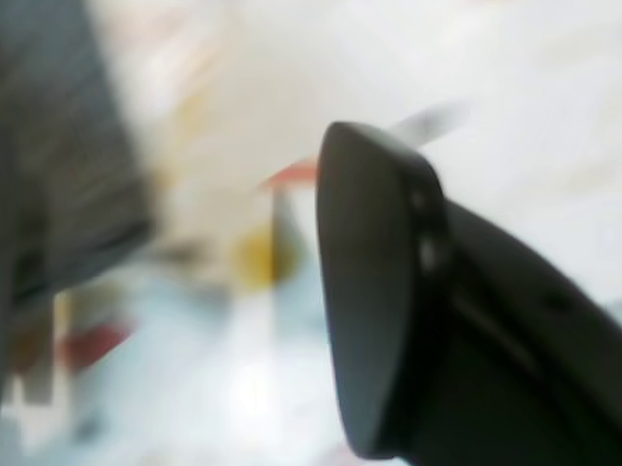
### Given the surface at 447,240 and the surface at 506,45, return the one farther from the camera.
The more distant is the surface at 506,45.

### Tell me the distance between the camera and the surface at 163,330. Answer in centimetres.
That's 16.1 centimetres.

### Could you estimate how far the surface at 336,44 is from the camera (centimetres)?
15.9 centimetres from the camera.

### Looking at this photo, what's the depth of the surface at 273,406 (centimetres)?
16.9 centimetres or so.

